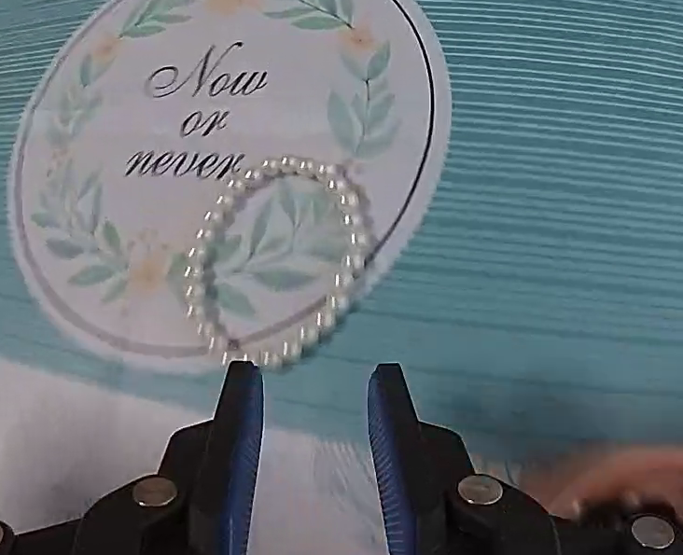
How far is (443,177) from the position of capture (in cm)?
20.1

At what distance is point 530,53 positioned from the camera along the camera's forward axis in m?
0.206

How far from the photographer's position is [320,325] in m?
0.195

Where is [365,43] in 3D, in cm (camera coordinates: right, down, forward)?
(1.1, -9.6, 22.2)

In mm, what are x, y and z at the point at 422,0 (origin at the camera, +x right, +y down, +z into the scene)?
(36, -117, 222)

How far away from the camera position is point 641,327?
0.175 meters

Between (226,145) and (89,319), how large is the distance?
9.1 cm

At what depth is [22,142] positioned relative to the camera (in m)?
0.250

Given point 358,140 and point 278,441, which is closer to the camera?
point 278,441

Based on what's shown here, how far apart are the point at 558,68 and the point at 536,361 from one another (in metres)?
0.113

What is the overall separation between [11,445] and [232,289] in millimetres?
124

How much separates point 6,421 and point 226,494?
7.48 inches

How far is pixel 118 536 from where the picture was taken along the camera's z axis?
68 mm

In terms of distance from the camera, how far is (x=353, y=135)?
21.2 cm

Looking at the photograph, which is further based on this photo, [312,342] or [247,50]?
[247,50]

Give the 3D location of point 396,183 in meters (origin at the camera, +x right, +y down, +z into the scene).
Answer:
(0.020, -0.034, 0.204)

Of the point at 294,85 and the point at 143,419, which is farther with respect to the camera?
the point at 294,85

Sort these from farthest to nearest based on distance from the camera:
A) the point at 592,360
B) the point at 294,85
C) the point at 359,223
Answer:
the point at 294,85, the point at 359,223, the point at 592,360

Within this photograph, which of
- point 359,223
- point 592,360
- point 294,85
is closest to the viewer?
point 592,360

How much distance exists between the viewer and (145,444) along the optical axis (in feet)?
0.656

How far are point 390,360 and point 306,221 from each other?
59mm

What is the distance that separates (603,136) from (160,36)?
20.2cm

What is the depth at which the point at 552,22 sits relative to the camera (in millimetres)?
207
